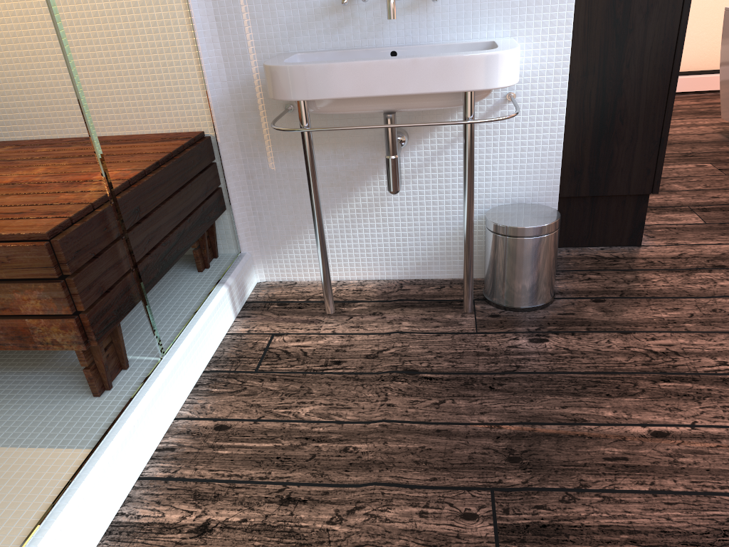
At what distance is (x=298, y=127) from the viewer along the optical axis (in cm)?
195

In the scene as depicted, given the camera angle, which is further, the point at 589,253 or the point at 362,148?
the point at 589,253

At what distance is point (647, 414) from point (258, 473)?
89cm

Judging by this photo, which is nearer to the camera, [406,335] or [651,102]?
[406,335]

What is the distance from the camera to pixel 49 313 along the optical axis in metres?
1.12

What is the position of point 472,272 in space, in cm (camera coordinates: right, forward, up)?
(31, 178, 7)

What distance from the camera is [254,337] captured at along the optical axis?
6.20 feet

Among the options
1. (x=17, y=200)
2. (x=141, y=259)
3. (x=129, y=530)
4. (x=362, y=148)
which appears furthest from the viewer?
(x=362, y=148)

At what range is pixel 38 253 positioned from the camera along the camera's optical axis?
109 cm

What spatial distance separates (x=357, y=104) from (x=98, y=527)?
1138 millimetres

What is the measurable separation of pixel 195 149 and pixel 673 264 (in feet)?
5.23

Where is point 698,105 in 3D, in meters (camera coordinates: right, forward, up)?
(2.31, 4.37, 1.34)

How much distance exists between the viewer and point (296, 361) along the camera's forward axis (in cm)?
176

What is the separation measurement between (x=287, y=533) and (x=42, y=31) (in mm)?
1029

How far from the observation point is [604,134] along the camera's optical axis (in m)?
2.09

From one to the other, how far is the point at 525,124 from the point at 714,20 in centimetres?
387

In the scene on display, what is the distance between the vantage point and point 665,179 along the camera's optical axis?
2.97m

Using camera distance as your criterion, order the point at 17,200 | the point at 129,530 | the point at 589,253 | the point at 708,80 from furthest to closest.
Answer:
the point at 708,80 → the point at 589,253 → the point at 129,530 → the point at 17,200

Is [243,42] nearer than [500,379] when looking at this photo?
No

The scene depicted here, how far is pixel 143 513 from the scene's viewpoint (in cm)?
129

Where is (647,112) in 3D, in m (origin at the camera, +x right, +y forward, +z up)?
(0.92, 2.04, 0.60)

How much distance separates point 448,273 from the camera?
2149 millimetres

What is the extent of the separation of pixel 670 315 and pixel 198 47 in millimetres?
1580
